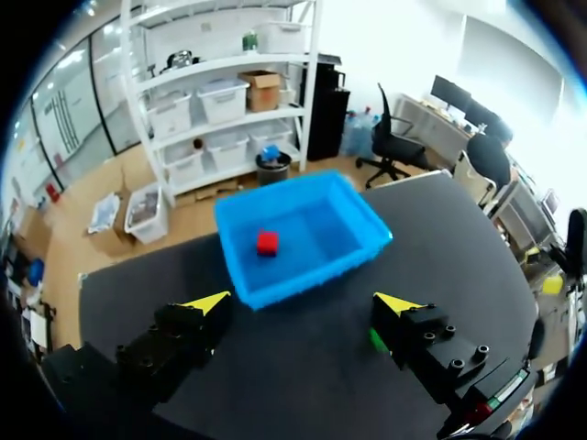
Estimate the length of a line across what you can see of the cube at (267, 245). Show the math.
Real size ≈ 3.8 cm
Endpoints: (267, 231), (267, 256)
Size in pixels = 256 − 231 = 25 px
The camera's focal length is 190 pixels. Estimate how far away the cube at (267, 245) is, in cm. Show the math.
Distance from the camera = focal length × real size ÷ size in pixels = 190 × 3.8 ÷ 25 = 28.9 cm
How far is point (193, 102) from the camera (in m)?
1.05
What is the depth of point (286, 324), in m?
0.25
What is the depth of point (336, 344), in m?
0.23
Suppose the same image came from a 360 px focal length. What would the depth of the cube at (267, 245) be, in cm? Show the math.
Distance from the camera = focal length × real size ÷ size in pixels = 360 × 3.8 ÷ 25 = 54.7 cm
